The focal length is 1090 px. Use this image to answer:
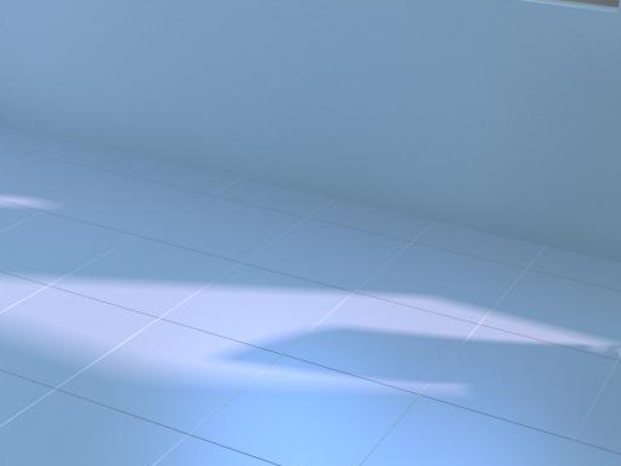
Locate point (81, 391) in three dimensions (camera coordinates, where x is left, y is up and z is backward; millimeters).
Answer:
(502, -348, -2418)

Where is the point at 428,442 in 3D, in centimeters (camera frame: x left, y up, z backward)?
(-25, -43, -227)

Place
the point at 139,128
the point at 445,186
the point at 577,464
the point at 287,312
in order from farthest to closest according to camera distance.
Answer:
the point at 139,128, the point at 445,186, the point at 287,312, the point at 577,464

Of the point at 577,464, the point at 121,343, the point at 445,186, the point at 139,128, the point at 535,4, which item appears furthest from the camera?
the point at 139,128

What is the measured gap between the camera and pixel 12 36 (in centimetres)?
395

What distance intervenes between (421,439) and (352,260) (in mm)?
897

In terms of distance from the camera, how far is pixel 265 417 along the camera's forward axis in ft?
7.68

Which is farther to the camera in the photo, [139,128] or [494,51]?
[139,128]

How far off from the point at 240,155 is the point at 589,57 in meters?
1.23

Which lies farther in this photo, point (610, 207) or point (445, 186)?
point (445, 186)

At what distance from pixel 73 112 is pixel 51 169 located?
32 centimetres

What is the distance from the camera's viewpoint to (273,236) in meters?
3.23

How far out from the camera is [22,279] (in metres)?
2.92

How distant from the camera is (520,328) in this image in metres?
2.74

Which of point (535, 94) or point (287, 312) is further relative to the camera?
point (535, 94)

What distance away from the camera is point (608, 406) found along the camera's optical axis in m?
2.42

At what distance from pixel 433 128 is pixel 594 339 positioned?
88 cm

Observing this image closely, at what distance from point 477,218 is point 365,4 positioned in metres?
0.73

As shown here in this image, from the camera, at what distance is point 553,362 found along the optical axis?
102 inches

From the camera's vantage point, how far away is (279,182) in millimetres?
3610

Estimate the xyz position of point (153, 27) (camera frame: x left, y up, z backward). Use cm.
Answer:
(53, 69, -364)

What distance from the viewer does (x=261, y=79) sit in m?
3.51

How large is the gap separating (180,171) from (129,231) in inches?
21.0
